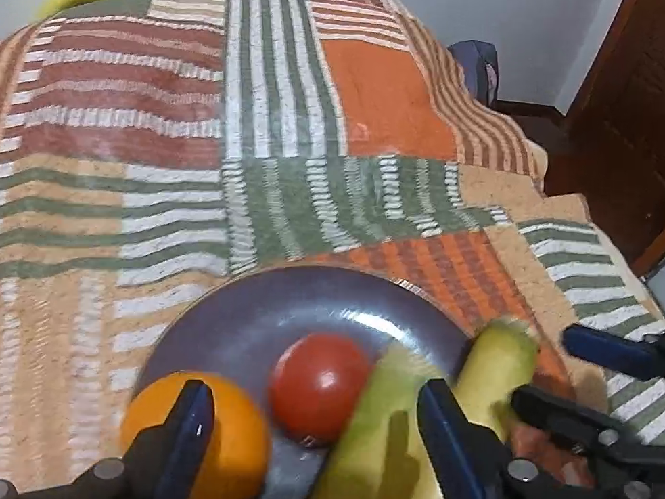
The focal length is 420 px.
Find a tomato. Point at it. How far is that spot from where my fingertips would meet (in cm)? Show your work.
Where the fingertips would meet: at (317, 390), depth ≈ 13.1 cm
Tomato: at (318, 381), depth ≈ 17.2 cm
Ahead = object depth - fingertip depth = 17.2 - 13.1 = 4.1 cm
Right of the fingertips ≈ 0.0 cm
Down from the fingertips ≈ 0.7 cm
Total distance = √(ahead² + right² + down²) = √(4.1² + 0.0² + 0.7²) = 4.2 cm
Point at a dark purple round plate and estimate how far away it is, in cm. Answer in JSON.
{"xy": [235, 332], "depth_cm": 21.3}
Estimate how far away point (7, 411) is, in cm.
17.8
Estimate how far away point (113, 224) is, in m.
0.268
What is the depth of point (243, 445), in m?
0.153
